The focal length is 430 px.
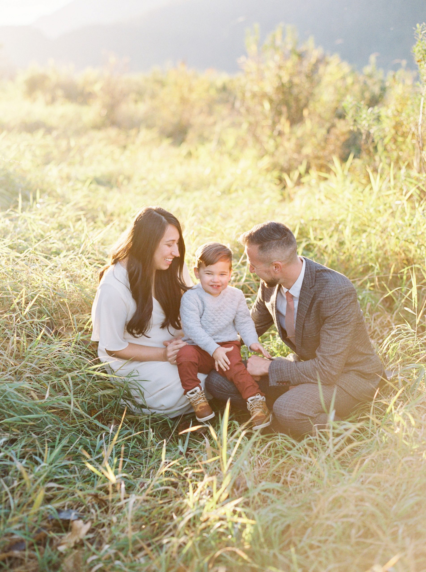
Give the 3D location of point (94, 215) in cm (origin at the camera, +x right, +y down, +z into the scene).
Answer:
(-143, -85, 515)

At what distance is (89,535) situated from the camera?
1.75 meters

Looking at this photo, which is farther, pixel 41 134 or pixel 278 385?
pixel 41 134

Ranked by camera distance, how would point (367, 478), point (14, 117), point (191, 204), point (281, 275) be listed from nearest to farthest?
point (367, 478) → point (281, 275) → point (191, 204) → point (14, 117)

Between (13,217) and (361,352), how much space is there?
3.79 metres

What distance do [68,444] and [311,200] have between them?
12.0 ft

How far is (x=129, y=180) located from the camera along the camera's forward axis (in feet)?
22.4

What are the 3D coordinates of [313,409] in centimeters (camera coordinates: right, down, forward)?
(59, 72, 249)

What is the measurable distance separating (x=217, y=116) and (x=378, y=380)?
434 inches

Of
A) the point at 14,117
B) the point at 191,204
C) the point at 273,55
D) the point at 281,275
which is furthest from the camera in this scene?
the point at 14,117

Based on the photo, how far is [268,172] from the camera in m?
6.85

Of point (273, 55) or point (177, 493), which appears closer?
point (177, 493)

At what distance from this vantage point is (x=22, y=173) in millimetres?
5664

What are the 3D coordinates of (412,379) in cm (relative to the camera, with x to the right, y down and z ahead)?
(128, 60, 273)

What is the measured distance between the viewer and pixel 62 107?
1169 centimetres

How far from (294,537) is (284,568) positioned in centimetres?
12

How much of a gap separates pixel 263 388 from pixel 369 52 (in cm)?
558

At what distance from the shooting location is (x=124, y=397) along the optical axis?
2.73m

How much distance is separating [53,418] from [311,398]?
4.79 feet

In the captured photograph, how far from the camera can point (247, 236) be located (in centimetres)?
251

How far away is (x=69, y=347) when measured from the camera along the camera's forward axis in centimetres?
277

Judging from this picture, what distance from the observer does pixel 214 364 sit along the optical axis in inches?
112
